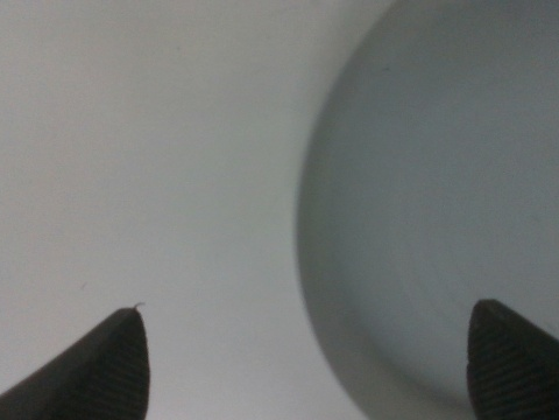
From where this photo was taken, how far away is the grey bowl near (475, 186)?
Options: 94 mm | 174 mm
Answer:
174 mm
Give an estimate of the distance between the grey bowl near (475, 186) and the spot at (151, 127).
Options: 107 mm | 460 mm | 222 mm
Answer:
107 mm
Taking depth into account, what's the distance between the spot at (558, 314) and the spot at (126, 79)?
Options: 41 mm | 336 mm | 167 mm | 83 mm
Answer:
167 mm
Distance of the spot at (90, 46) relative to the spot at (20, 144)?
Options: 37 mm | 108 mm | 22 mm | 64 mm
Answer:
37 mm
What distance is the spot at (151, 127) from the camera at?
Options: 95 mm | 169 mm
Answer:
169 mm
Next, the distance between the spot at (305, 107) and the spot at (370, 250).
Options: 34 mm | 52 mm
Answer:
52 mm
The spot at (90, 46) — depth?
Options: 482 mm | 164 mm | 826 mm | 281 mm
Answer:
164 mm
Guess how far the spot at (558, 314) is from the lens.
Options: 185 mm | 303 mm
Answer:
185 mm
